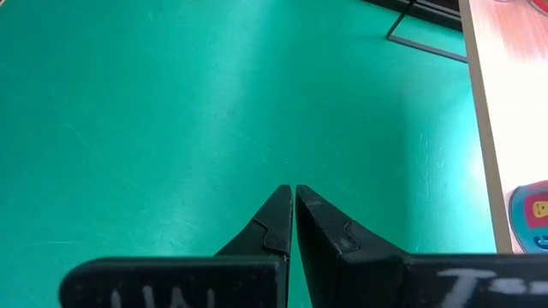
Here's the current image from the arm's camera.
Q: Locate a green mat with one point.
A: (x=293, y=154)
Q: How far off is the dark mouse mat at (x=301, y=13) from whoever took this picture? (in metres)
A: There isn't a dark mouse mat in this view.
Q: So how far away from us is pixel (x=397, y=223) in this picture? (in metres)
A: The camera is separated from pixel (x=397, y=223) by 0.329 m.
